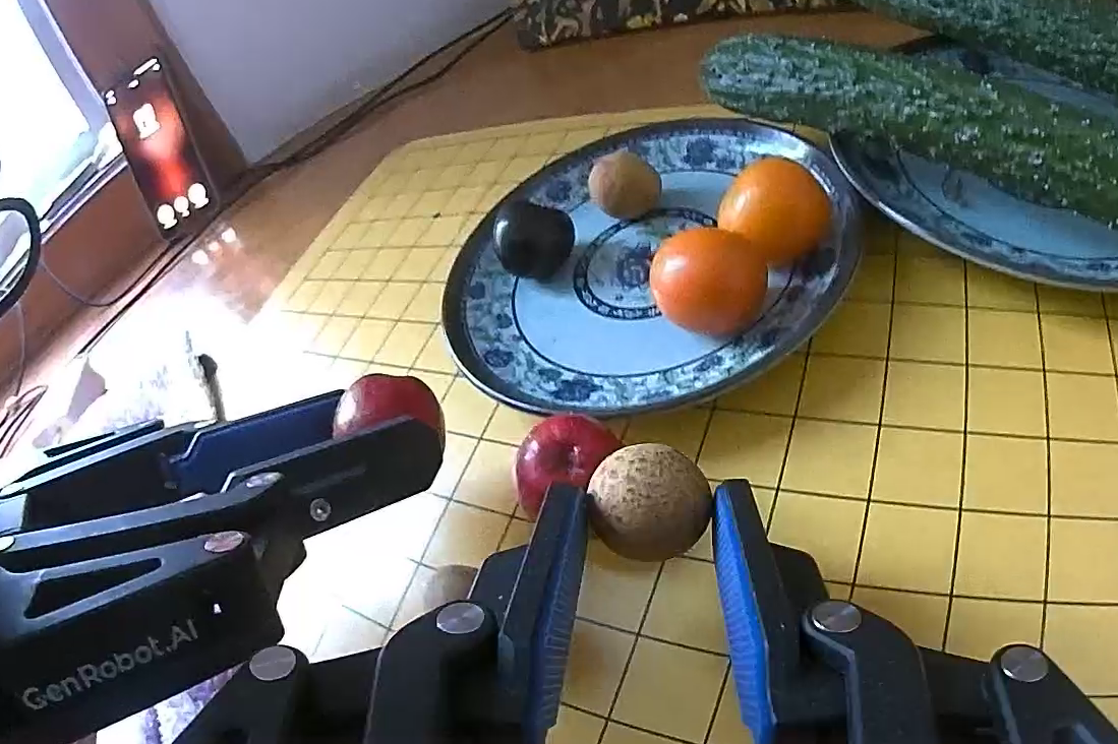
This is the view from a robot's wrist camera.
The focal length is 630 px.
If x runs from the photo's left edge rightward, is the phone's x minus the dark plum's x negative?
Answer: yes
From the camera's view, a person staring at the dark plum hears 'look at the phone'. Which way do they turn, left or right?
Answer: left
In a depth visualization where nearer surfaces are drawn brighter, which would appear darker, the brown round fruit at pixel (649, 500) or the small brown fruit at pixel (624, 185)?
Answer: the small brown fruit
